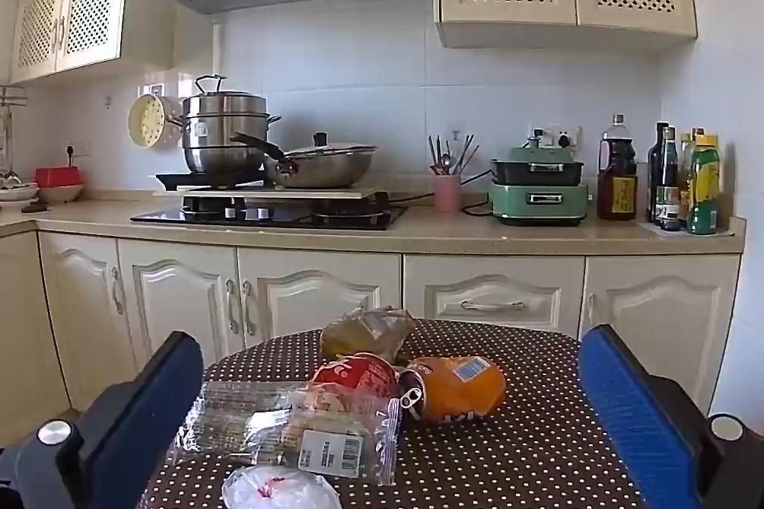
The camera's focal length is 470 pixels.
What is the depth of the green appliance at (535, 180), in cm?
117.0
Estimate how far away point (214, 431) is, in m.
0.357
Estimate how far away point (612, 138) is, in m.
1.190
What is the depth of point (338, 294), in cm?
107.1
